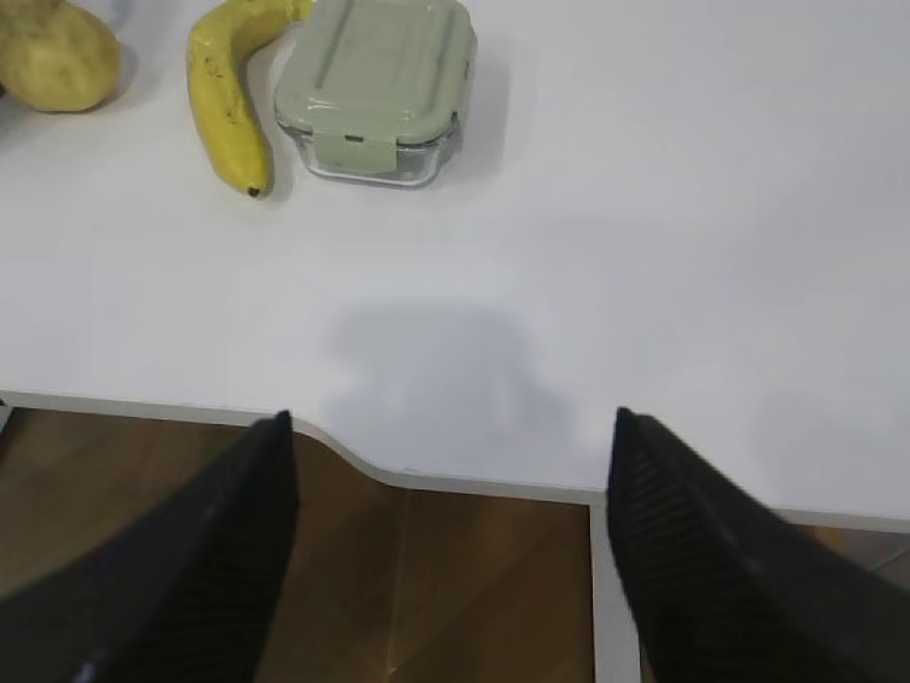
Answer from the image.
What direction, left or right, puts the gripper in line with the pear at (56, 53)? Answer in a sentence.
I'd say left.
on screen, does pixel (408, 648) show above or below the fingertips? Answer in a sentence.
In the photo, pixel (408, 648) is below the fingertips.
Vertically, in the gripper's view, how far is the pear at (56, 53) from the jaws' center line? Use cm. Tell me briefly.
Target offset 4.2 cm up.
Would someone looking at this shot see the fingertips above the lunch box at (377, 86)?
No.
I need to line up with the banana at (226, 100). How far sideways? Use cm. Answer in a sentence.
It's 13.0 cm left.
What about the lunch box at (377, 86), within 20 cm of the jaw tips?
No
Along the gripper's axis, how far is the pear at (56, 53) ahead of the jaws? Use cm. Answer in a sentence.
I'd say 35.8 cm.
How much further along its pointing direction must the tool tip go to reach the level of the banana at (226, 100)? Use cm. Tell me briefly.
Approx. 34.6 cm.
